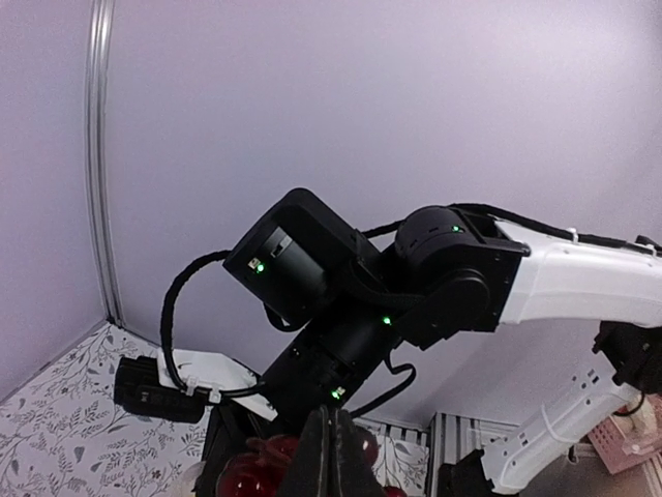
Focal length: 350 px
What's the spatial distance between the surface at (x=598, y=350) and the surface at (x=199, y=154)?
(A) 85.5 cm
(B) 41.4 cm
(C) 122.8 cm
(D) 59.5 cm
(D)
Pick the farther one: the surface at (x=344, y=396) or the surface at (x=26, y=259).
(A) the surface at (x=26, y=259)
(B) the surface at (x=344, y=396)
(A)
Any idea how far the surface at (x=344, y=396) is from the surface at (x=26, y=259)?
(A) 60.2 cm
(B) 111.5 cm
(C) 32.5 cm
(D) 17.6 cm
(A)
